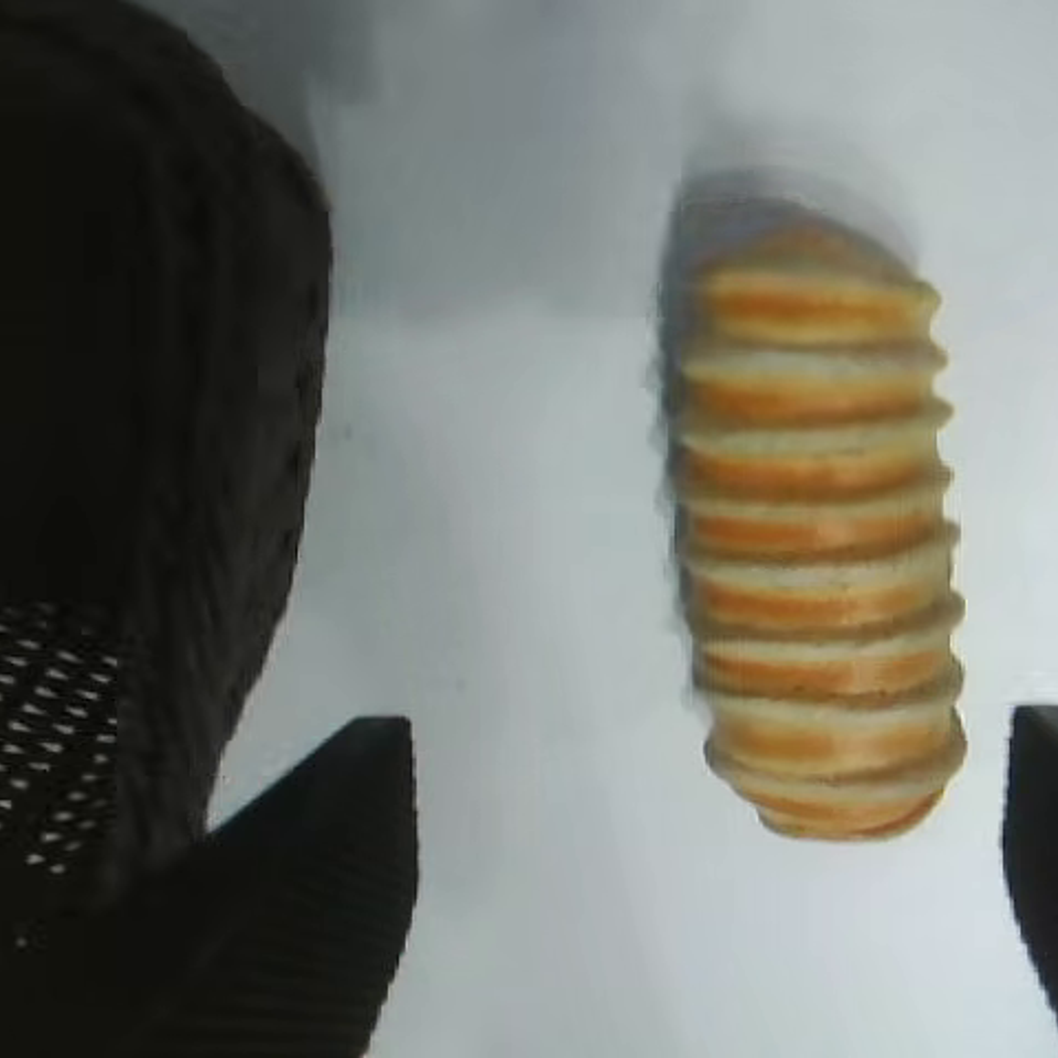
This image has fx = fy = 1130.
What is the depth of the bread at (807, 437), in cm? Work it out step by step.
Real size ≈ 14.1 cm
Edges: (792, 199), (835, 841)
Size in the image = √((835 − 792)² + (841 − 199)²) = 643 px
Depth = focal length × real size / size in the image = 1130 × 14.1 / 643 = 24.8 cm
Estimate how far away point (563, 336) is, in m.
0.26
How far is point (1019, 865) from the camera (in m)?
0.12
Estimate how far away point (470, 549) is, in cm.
27.4
